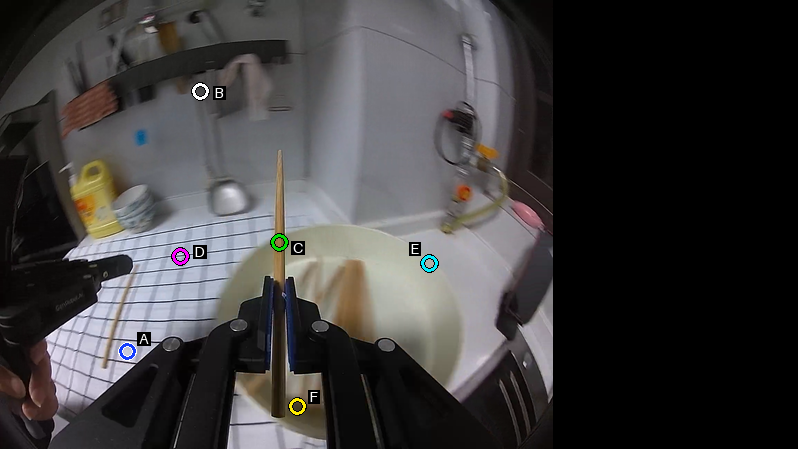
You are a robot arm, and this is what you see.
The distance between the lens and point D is 16 in.
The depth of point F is 6 in.
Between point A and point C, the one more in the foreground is point C.
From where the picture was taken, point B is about 16 in away.
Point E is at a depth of 9 in.
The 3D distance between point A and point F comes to 10 in.
